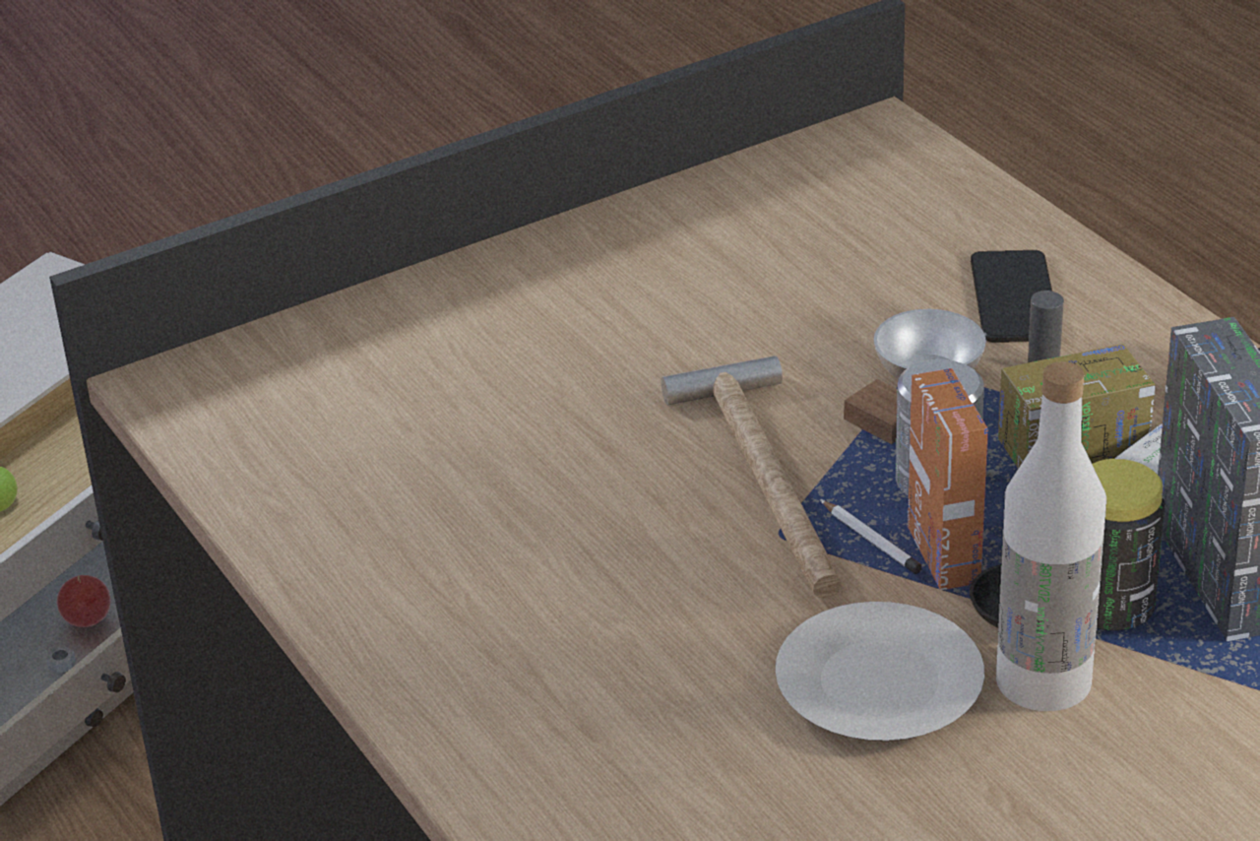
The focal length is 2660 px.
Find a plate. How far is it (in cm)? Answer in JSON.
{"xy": [879, 671], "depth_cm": 215.3}
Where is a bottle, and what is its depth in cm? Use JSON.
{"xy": [1051, 557], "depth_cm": 202.1}
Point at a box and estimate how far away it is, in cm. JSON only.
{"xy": [946, 478], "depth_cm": 216.7}
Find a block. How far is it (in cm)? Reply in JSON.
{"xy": [874, 410], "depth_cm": 241.0}
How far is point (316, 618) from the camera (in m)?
2.243
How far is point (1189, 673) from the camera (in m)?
2.142
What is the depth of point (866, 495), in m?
2.347
